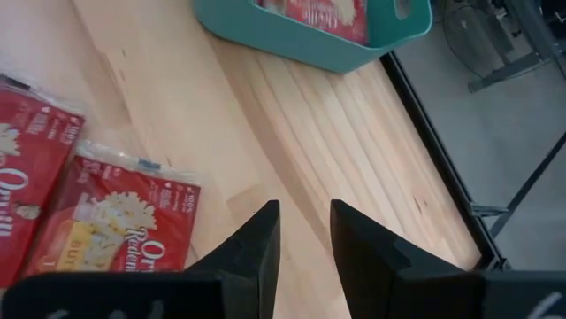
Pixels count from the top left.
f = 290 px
| required lateral move for the popcorn bag located at (x=118, y=229) | left |
| pre-approach end effector alignment for the teal basket located at (x=234, y=19) | left 2.4 in, up 3.5 in |
| end effector advance needed to reach the teal basket located at (x=234, y=19) | 9.4 in |
| end effector advance needed to reach the popcorn bag located at (x=118, y=229) | 4.0 in |
